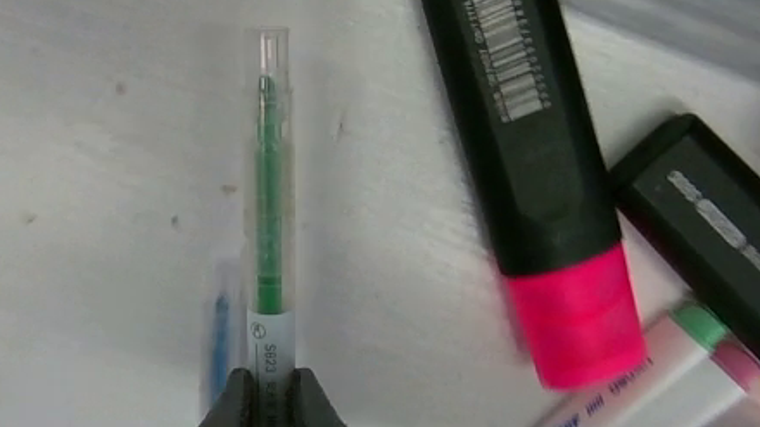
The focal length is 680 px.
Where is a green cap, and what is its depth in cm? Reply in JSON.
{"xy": [691, 317], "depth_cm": 16.2}
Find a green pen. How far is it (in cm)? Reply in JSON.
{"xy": [270, 211], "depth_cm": 15.7}
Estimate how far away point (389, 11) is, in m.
0.143
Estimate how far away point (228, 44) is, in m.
0.147
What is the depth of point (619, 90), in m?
0.147
